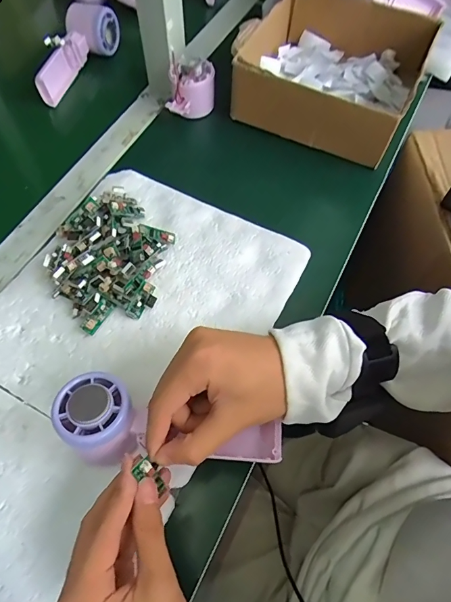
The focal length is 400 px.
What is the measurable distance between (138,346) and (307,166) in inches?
11.76

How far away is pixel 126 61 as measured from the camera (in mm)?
611

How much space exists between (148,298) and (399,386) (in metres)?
0.232

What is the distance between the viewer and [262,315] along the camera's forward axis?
384mm

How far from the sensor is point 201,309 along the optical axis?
0.388 metres

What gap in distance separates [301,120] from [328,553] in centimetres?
46.5

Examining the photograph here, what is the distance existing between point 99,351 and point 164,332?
0.203 ft

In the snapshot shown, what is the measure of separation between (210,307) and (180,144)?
241 mm

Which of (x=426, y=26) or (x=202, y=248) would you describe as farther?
(x=426, y=26)

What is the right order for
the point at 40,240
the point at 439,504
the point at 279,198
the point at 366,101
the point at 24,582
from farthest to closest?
the point at 366,101
the point at 279,198
the point at 40,240
the point at 439,504
the point at 24,582

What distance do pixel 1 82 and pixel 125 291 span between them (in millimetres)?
645

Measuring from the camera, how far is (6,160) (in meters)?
0.822

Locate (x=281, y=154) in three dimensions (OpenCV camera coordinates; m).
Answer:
(0.068, -0.178, 0.503)

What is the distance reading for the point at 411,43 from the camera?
522 mm

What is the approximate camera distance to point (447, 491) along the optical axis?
0.390m

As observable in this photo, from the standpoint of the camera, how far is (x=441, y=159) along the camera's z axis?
497mm

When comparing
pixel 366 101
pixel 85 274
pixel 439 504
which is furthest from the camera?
pixel 366 101

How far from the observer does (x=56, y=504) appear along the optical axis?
0.961 ft

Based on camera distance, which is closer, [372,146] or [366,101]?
[372,146]

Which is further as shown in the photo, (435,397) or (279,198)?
(279,198)

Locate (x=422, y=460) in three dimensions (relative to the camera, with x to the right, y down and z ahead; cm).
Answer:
(21.7, 17.5, 43.6)

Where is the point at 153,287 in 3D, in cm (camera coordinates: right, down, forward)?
(-7.1, -1.3, 39.3)

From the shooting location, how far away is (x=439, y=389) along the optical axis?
1.064 ft
